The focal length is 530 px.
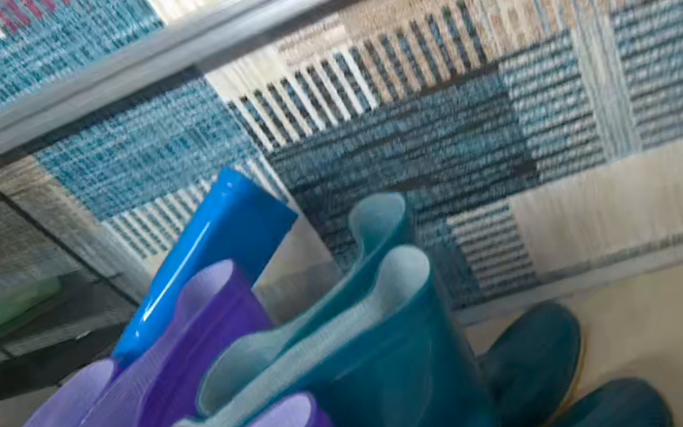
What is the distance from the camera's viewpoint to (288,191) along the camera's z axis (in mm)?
594

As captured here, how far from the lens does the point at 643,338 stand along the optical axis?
0.47m

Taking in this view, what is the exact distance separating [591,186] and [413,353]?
0.34 meters

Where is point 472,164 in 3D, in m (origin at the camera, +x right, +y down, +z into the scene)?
(0.136, -0.047, 0.531)

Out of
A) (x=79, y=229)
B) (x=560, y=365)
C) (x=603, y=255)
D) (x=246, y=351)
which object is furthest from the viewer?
(x=79, y=229)

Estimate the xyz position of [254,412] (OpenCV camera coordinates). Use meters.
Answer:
(-0.037, 0.086, 0.272)

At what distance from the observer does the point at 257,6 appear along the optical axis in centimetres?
44.4

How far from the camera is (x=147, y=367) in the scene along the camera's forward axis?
36.2 cm

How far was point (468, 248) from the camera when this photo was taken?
59.5 cm

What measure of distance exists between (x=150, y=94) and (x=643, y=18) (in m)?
0.46

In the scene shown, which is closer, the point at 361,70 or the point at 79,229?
the point at 361,70

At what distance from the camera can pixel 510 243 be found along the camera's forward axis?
0.58 m

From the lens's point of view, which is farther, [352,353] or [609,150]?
[609,150]

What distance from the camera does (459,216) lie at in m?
0.57

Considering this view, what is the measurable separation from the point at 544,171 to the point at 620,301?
0.478 feet

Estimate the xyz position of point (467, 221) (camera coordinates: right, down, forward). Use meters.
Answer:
(0.141, 0.008, 0.574)

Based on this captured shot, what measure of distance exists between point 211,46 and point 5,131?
0.22 m

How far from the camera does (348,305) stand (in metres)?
0.30

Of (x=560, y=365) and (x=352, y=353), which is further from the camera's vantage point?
(x=560, y=365)

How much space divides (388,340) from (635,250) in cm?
41.4

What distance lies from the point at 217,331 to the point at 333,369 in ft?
0.41

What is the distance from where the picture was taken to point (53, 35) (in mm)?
523

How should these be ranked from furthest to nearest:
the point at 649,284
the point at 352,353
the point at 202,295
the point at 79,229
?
the point at 79,229 > the point at 649,284 > the point at 202,295 > the point at 352,353
